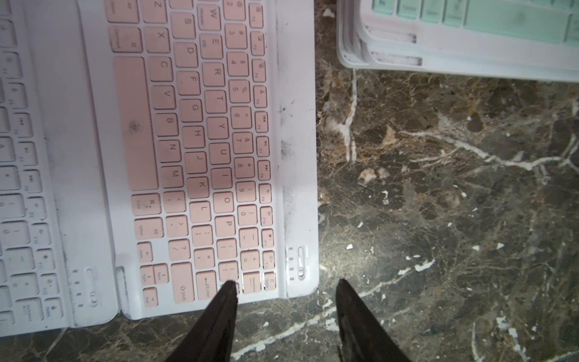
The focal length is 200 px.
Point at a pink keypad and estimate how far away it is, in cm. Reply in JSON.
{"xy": [193, 141], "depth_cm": 15.0}
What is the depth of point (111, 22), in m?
0.13
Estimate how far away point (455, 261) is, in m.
0.20
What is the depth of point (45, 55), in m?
0.13
